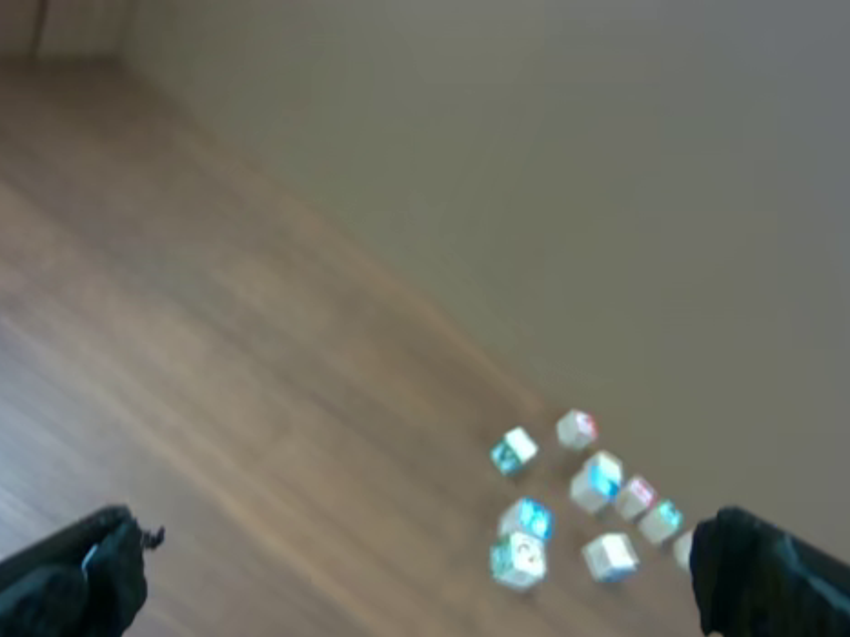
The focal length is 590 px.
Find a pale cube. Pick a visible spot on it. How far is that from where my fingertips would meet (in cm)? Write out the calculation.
Where the fingertips would meet: pixel (422, 538), depth: about 9.5 cm
Pale cube: pixel (612, 557), depth: about 54.1 cm
Forward = object depth - fingertip depth = 54.1 - 9.5 = 44.6 cm
Right of the fingertips: about 17.0 cm
Down from the fingertips: about 17.7 cm
Distance = sqrt(forward^2 + right^2 + down^2) = sqrt(44.6^2 + 17.0^2 + 17.7^2) = 50.9 cm
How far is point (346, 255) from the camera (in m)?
0.689
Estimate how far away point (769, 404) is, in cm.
62.7
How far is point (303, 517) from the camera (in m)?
0.423
